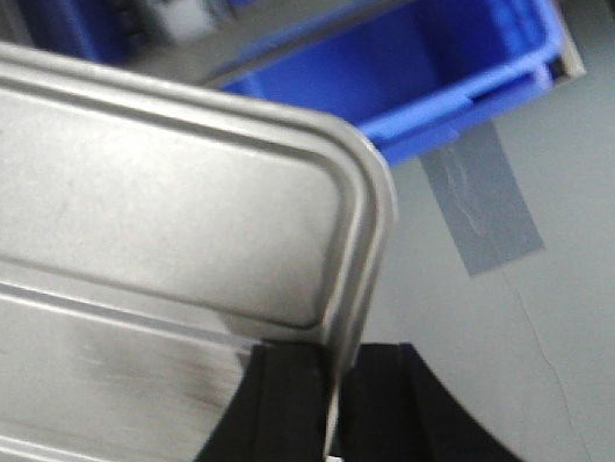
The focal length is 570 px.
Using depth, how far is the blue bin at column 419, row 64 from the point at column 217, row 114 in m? Estimated: 0.763 m.
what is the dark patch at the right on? the darker grey rectangular patch is on the pale grey floor.
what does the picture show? a blurry close-up of a silvery metal tray or panel with a rounded corner, with dark gripper fingers at the bottom edge, a grey floor and some blue plastic containers behind.
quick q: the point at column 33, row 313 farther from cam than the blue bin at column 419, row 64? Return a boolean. false
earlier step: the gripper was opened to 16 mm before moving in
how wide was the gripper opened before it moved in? 16 mm
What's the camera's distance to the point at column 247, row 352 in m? I'd say 0.122 m.
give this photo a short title metal tray above a grey floor
